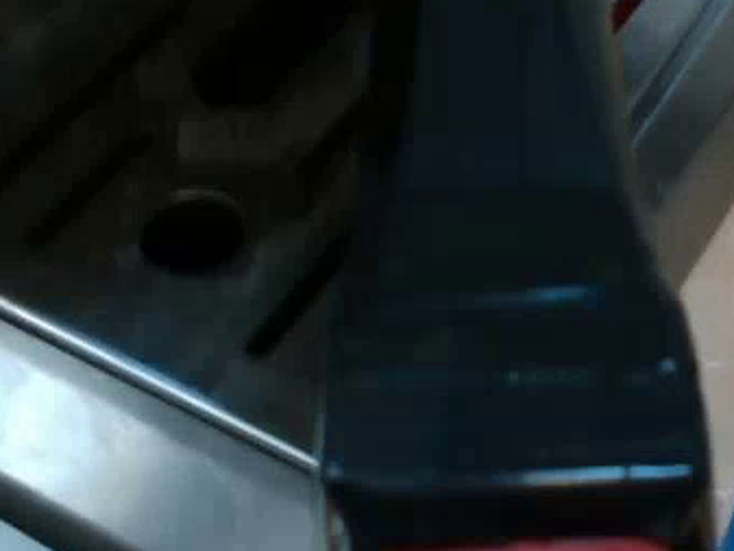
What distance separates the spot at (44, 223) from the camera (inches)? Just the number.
10
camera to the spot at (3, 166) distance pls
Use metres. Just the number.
0.25
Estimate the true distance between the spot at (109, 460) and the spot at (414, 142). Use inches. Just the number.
5
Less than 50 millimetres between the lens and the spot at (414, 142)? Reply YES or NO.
NO
